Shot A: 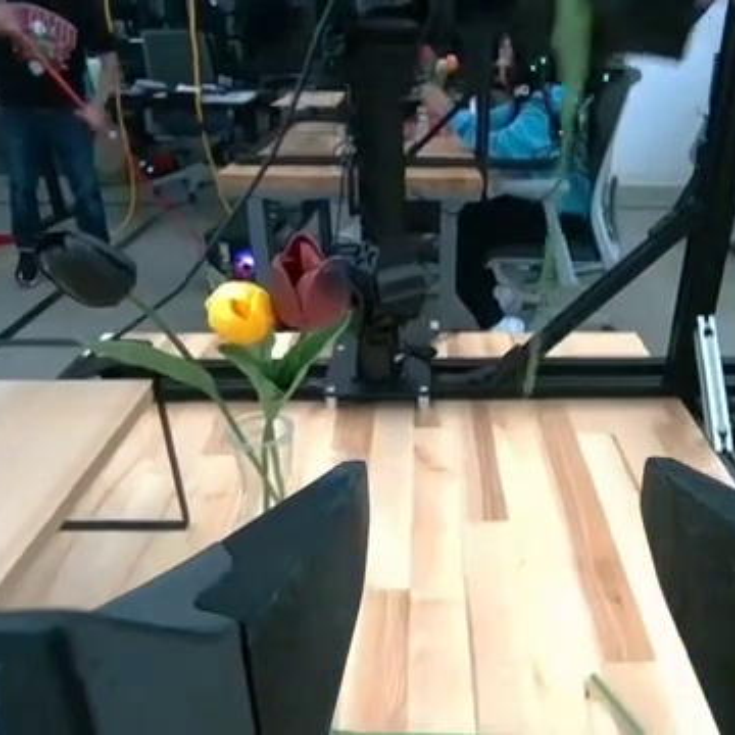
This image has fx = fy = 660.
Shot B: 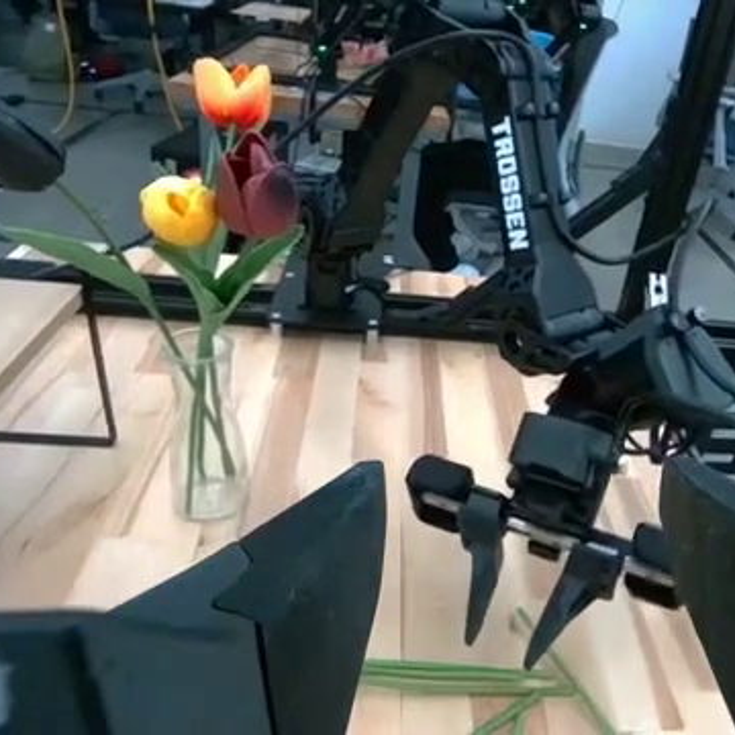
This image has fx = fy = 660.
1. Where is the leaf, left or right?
left
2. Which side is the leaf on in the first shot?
left
